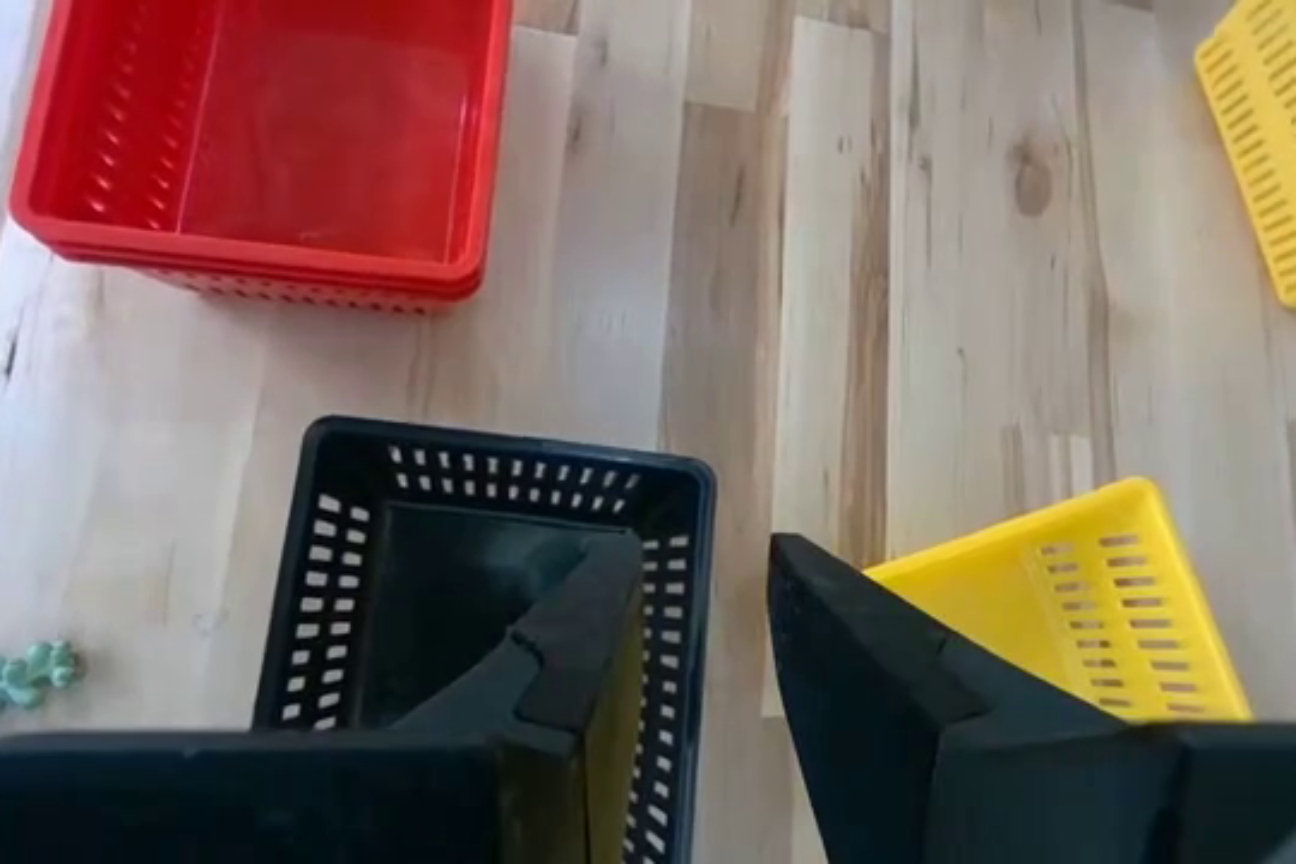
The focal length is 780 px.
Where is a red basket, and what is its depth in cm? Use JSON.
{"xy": [262, 133], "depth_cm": 26.6}
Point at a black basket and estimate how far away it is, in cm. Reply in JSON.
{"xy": [423, 495], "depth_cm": 25.4}
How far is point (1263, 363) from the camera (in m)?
0.335
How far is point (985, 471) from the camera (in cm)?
30.1
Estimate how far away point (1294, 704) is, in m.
0.305
